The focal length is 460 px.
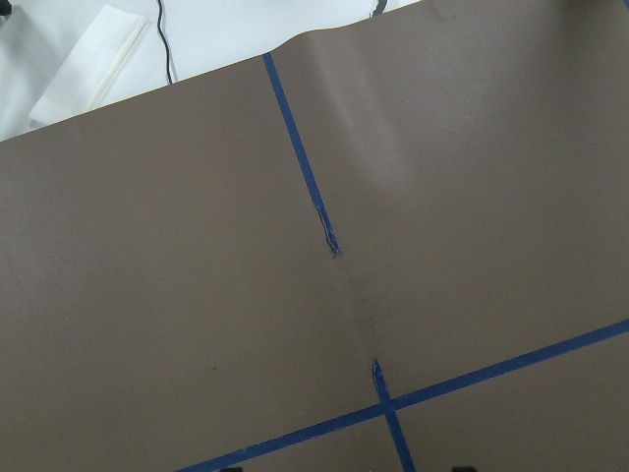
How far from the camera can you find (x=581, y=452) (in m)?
0.383

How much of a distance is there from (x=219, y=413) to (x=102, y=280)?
7.22 inches

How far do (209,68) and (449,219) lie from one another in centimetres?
40.7

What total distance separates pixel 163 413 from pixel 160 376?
0.034 meters

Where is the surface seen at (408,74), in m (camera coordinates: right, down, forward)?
(0.103, -0.181, 0.504)

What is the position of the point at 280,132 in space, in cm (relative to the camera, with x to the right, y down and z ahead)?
(-3.8, -11.6, 50.0)

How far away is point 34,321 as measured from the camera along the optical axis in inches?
18.39

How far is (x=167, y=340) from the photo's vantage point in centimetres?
44.8

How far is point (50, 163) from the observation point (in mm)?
518

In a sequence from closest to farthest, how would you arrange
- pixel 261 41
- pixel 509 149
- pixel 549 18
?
pixel 509 149 < pixel 549 18 < pixel 261 41

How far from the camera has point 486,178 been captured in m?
0.461

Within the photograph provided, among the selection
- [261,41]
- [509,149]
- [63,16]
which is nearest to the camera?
[509,149]

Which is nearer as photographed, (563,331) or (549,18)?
(563,331)

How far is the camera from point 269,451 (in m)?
0.409

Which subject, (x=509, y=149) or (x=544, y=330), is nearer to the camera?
(x=544, y=330)

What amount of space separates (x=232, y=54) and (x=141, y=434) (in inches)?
19.57

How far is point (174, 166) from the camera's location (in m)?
0.501

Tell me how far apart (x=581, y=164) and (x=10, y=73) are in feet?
2.530

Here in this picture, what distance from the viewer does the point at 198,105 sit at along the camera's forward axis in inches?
20.48

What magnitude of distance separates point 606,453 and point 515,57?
39.6 centimetres

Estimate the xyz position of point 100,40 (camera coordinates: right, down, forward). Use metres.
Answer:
(-0.316, -0.292, 0.672)

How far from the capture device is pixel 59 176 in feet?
1.682

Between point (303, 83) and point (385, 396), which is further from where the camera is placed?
point (303, 83)
